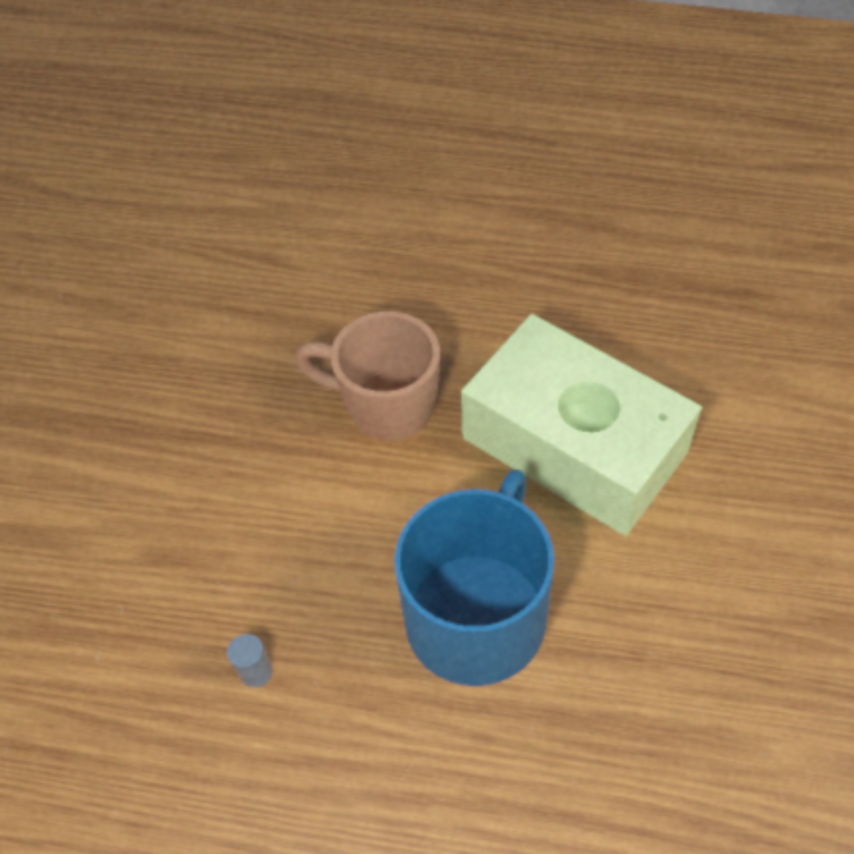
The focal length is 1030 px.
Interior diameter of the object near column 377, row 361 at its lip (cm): 6.4
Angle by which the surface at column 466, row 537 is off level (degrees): 90
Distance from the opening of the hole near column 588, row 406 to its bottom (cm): 2.5
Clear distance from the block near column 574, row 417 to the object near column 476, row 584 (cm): 2.8
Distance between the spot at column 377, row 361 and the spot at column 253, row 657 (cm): 23.9
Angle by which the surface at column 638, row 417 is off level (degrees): 0
